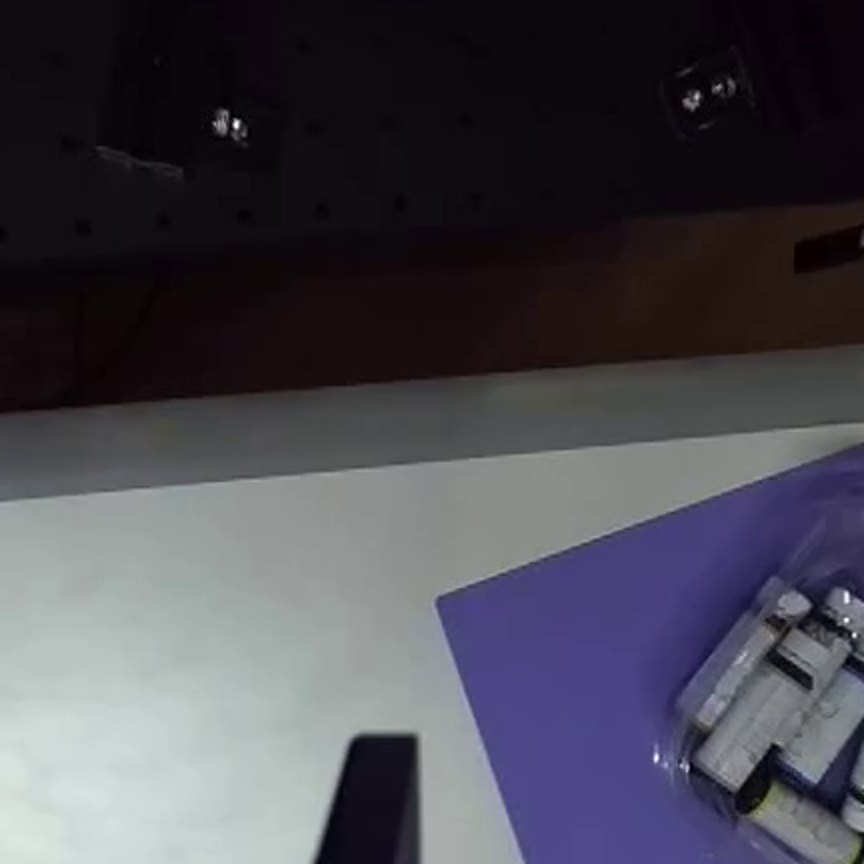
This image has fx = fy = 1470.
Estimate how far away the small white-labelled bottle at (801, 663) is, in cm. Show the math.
True span ≈ 10.6 cm
Edges: (710, 781), (855, 594)
Span in the image = √((855 - 710)² + (781 - 594)²) = 237 px
Distance = focal length × true span / span in the image = 1470 × 10.6 / 237 = 65.7 cm
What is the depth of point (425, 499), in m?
0.633
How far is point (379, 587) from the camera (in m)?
0.635
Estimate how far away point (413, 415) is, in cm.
63.3
